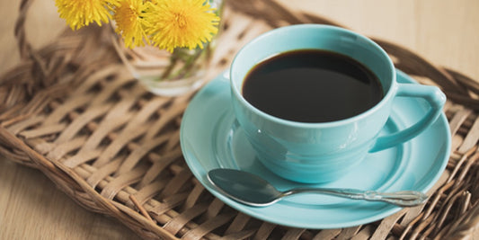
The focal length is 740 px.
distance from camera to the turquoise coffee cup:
15.7 inches
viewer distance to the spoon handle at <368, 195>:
16.1 inches
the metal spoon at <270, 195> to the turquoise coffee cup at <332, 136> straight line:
2.0 inches
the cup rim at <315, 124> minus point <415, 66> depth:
-4.4 inches
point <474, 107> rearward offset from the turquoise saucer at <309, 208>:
2.7 inches
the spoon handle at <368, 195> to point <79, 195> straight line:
6.9 inches
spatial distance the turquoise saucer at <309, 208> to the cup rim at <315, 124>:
2.1 inches
